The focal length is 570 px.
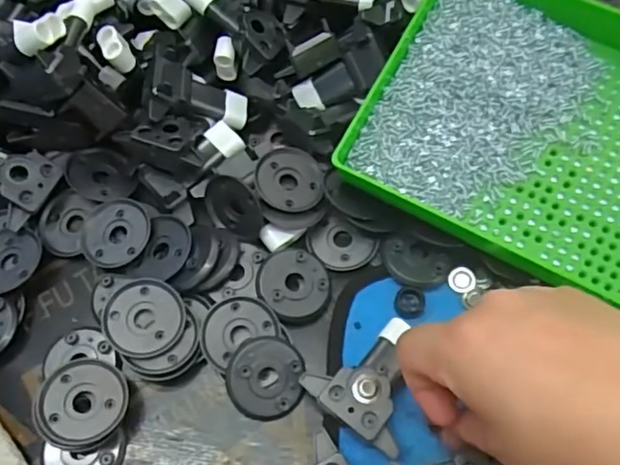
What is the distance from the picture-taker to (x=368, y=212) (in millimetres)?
326

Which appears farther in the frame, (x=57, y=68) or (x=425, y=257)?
(x=425, y=257)

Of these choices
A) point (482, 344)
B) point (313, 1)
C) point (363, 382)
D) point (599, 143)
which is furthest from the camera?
point (313, 1)

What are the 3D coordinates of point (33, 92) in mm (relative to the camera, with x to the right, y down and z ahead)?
(-150, -76, 308)

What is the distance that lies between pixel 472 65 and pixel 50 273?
0.275 m

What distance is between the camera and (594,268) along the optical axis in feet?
1.000

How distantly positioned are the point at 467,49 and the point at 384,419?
0.209 m

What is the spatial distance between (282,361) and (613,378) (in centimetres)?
16.1

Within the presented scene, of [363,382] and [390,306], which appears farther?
[390,306]

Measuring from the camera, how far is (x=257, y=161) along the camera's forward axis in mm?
341

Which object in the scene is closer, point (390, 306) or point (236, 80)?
point (390, 306)

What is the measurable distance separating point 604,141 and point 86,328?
1.011ft

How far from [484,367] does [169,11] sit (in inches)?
11.67

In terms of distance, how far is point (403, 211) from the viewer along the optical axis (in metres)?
0.324

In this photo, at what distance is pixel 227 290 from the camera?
0.321 m

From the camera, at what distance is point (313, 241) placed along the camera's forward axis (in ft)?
1.123

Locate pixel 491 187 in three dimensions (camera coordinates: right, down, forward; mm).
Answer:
(102, -25, 319)

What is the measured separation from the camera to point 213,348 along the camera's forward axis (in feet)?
1.003

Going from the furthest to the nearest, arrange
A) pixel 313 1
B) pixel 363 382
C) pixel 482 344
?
pixel 313 1, pixel 363 382, pixel 482 344

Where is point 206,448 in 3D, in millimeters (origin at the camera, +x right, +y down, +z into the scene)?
(-54, 112, 294)

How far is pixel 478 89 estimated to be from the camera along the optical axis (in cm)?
32.3

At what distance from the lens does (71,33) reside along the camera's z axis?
311 mm

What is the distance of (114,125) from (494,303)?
238 millimetres
